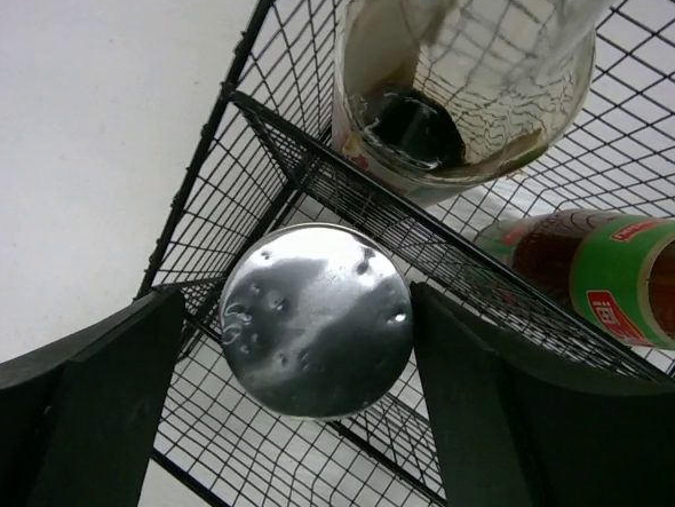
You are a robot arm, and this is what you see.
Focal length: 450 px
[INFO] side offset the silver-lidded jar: Right by 0.7cm.
